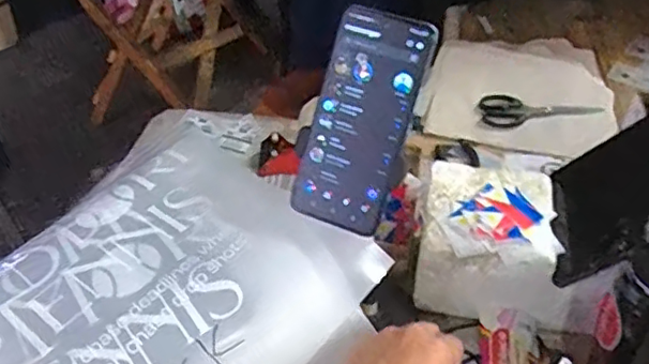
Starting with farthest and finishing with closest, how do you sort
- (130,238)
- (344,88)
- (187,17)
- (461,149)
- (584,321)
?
(187,17)
(461,149)
(584,321)
(130,238)
(344,88)

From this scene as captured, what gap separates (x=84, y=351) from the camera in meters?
0.523

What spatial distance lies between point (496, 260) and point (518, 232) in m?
0.039

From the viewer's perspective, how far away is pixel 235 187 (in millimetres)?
647

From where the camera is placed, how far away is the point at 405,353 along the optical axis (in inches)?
20.04

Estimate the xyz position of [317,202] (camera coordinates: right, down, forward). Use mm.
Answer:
(-6, 17, 507)

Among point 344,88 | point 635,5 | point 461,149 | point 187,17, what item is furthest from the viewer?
point 187,17

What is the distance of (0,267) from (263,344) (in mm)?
297

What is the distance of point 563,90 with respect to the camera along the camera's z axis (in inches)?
39.76

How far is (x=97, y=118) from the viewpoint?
2532 mm

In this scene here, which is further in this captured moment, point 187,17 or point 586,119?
point 187,17

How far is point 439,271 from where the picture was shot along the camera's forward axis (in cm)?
67.6

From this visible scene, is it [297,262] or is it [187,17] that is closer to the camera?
[297,262]

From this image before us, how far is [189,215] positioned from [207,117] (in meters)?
0.457

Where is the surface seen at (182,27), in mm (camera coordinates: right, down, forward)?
(-609, -664, 2710)

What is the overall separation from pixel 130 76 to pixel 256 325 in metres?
1.820

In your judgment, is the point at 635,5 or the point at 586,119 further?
the point at 635,5

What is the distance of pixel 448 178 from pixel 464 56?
467 mm

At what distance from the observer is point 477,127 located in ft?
3.191

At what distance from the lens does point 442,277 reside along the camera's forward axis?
26.76 inches

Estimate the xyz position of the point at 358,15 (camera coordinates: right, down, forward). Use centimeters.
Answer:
(2.6, -12.8, 48.4)

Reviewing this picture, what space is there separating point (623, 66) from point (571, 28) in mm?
188

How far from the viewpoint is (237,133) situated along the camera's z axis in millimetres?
1001
